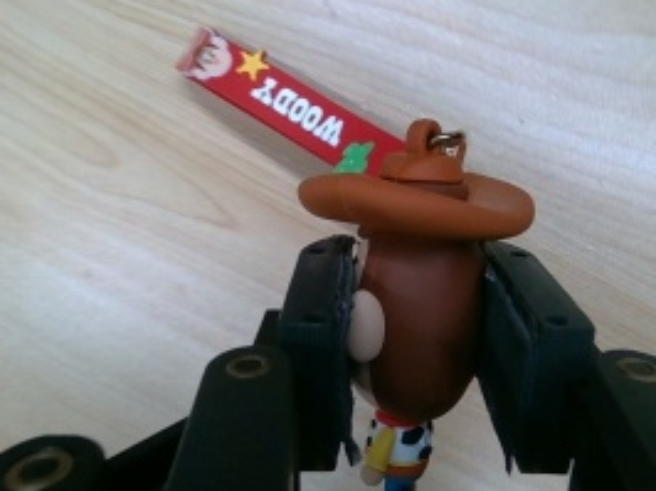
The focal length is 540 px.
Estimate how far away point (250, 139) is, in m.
0.186
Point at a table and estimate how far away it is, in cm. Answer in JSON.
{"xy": [647, 104], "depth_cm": 17.7}
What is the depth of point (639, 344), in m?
0.177
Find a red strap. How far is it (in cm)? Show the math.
Pixel: (294, 107)
Edges: (276, 129), (302, 84)
Apparent size = √((302 - 276)² + (129 - 84)²) = 52 px
Real size ≈ 1.7 cm
Distance = focal length · real size / apparent size = 540 · 1.7 / 52 = 17.7 cm
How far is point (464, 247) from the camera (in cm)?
9.2
